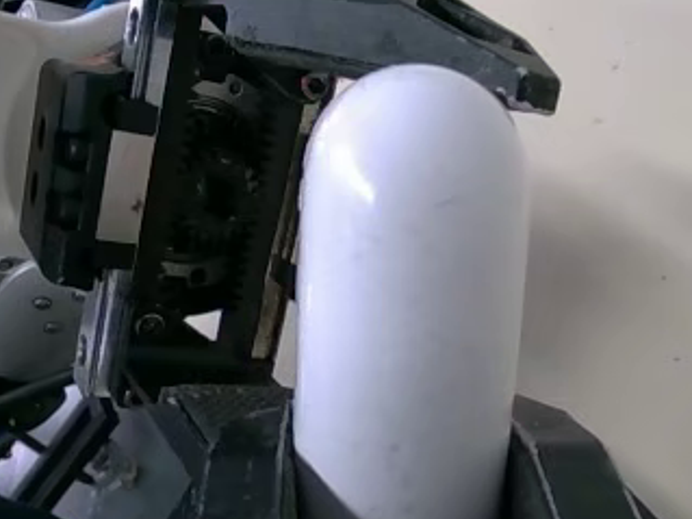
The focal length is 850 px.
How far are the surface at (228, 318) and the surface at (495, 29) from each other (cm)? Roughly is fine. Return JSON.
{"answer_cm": 8}

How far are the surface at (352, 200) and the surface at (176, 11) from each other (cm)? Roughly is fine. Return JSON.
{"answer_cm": 8}

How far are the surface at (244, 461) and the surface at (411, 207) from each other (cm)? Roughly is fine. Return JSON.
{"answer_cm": 3}

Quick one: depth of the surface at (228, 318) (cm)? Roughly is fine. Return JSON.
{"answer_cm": 16}

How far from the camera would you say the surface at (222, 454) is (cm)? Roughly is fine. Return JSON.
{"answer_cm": 8}

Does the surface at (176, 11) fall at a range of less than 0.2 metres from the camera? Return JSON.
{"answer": true}

